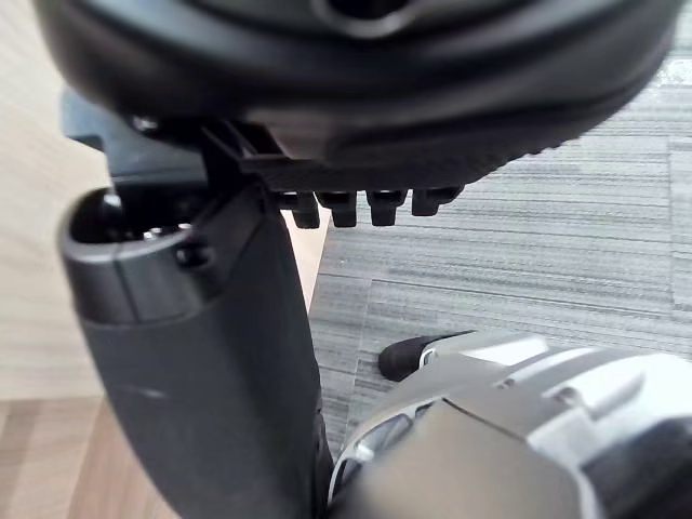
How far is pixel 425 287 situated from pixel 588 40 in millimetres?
569

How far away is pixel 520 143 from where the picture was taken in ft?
0.183

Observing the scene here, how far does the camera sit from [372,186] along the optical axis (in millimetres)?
76

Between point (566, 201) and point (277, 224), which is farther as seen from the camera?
point (566, 201)

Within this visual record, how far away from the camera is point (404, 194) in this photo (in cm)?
10.3

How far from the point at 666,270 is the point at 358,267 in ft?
1.636

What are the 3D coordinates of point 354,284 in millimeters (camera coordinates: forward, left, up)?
(633, -3, -41)

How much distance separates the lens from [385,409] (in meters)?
0.141

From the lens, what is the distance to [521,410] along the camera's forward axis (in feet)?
0.375

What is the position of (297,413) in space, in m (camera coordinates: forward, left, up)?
(0.069, 0.012, -0.032)

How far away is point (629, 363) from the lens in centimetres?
12.8

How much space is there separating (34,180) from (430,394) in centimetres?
27.5

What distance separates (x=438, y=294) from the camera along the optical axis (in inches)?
23.09

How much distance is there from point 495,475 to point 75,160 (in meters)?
0.309

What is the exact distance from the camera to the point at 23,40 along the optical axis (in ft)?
0.592

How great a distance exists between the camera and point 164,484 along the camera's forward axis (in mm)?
58

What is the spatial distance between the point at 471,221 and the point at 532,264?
0.418ft

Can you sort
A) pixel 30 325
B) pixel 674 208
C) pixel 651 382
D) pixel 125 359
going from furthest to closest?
pixel 674 208 > pixel 30 325 > pixel 651 382 > pixel 125 359

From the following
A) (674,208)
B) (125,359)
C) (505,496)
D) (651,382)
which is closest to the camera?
(125,359)

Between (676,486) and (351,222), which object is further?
(351,222)

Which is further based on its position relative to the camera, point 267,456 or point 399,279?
point 399,279

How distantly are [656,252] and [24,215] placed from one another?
0.759m

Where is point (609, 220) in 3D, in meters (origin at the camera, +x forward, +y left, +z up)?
(0.543, -0.430, 0.074)
